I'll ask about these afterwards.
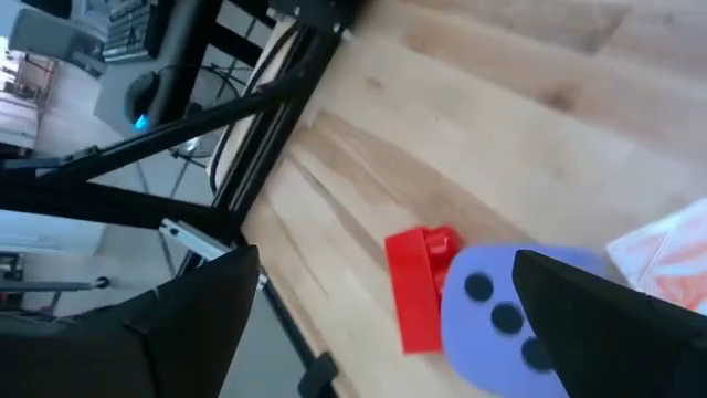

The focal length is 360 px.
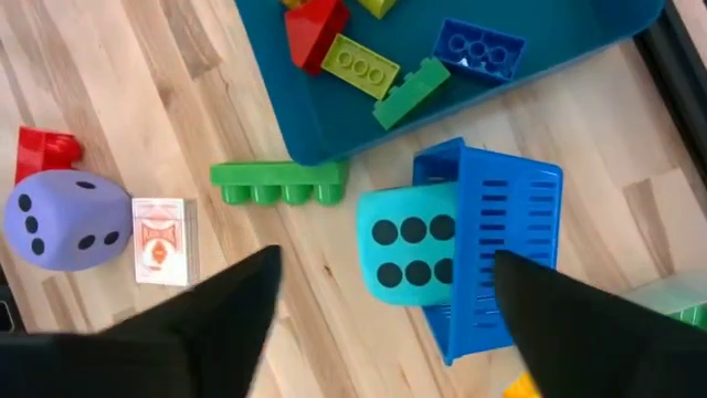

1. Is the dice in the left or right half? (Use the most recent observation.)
Left
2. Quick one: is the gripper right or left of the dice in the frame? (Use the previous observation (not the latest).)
Left
